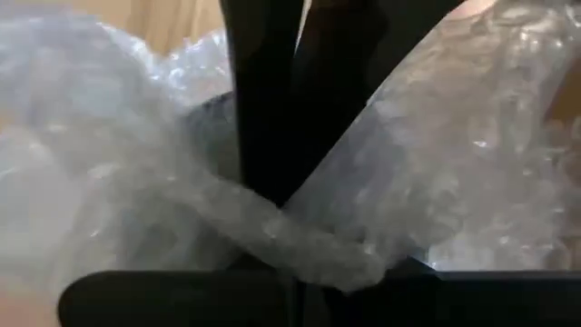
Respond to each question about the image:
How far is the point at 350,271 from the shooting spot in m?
0.064

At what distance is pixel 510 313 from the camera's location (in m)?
0.036

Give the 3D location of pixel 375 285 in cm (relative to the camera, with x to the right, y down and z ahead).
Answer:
(1.5, 2.2, 5.3)

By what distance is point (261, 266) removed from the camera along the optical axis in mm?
60

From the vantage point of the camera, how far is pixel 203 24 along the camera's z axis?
177mm

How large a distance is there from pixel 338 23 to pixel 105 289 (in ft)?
0.168

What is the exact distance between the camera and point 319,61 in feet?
0.179

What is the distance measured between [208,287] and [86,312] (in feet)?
0.049

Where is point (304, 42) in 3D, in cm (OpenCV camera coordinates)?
(0.2, -2.2, 5.2)

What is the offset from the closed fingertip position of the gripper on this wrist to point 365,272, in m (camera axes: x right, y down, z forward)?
(0.004, 0.003, -0.050)

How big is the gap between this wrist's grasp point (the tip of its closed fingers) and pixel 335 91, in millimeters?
60

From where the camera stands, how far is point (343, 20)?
50mm

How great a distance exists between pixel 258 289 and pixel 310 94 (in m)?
0.039

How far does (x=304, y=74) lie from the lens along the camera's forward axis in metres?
0.056

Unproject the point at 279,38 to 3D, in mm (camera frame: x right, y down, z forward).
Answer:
(-2, -22, 51)

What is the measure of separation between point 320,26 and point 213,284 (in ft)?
0.141

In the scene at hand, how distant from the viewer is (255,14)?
48mm

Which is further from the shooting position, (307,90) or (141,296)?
(307,90)

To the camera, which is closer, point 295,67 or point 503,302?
point 503,302

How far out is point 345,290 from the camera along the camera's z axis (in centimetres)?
6.6
